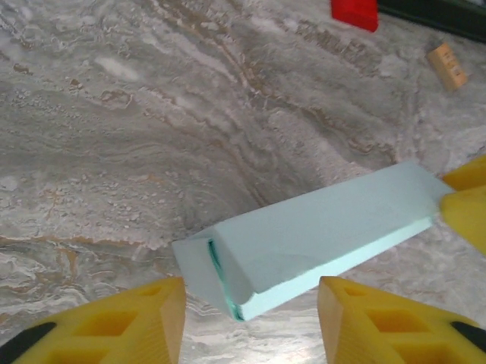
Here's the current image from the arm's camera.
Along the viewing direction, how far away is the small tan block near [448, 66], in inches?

The camera is 15.6in from the small tan block near [448, 66].

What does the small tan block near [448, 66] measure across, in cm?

I'd put it at 3.3cm.

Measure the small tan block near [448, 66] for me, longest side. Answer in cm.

Probably 6.0cm.

